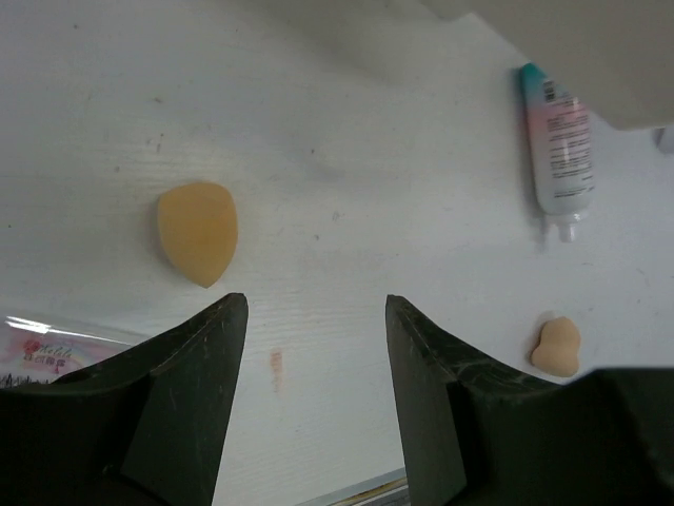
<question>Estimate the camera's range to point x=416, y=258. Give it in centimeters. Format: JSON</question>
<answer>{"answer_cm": 31.8}</answer>
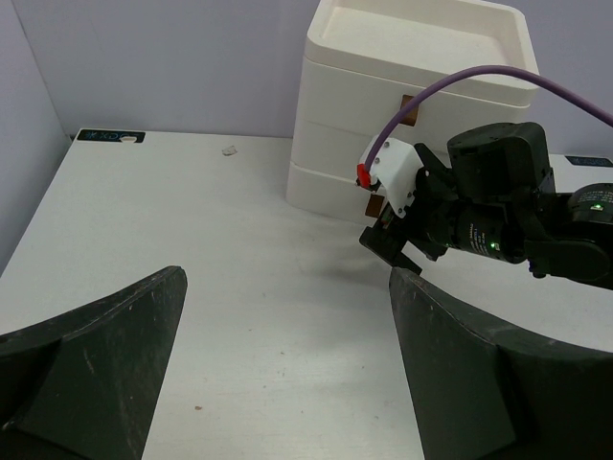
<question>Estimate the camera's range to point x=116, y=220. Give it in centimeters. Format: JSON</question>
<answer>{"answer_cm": 53.4}</answer>
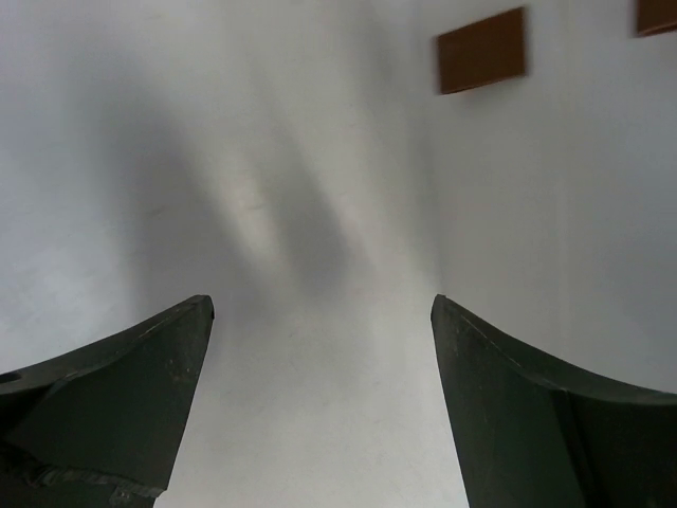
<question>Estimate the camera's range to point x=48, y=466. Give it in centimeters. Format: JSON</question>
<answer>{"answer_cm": 6.7}</answer>
